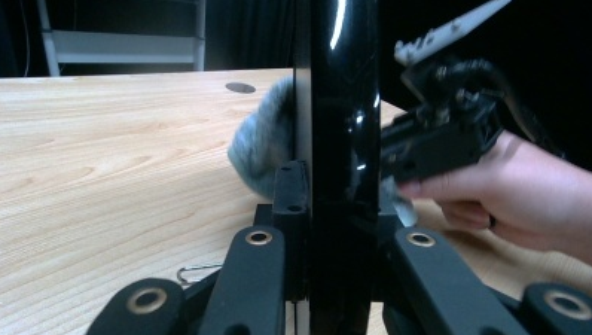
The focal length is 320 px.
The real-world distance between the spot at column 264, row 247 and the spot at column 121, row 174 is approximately 25 cm.
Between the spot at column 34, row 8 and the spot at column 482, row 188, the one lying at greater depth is the spot at column 34, row 8.
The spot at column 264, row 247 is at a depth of 7 cm.
